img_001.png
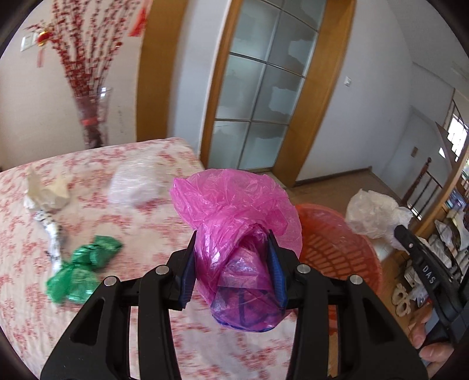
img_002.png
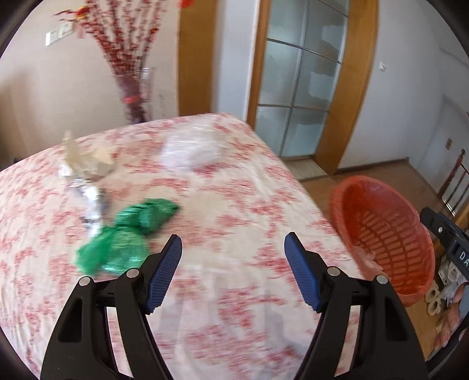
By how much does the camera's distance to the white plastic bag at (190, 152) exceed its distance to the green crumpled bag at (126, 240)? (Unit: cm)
10.9 centimeters.
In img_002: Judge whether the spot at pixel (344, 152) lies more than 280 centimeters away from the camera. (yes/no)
No.
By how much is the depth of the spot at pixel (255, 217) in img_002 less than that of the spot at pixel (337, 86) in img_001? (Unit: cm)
95.4 centimeters.
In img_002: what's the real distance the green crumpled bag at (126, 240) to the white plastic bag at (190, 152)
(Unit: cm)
15.5 centimeters.
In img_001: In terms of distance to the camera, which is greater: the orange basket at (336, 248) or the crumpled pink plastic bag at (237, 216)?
The orange basket.
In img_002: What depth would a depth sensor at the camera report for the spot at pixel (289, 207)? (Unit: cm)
23.1 centimeters.
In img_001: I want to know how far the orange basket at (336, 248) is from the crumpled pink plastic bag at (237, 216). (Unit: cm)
41.8 centimeters.
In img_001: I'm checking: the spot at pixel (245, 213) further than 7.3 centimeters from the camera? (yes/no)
Yes.
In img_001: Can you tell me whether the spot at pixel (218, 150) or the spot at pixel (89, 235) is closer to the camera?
The spot at pixel (89, 235).
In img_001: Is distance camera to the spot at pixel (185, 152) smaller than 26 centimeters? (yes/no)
No.
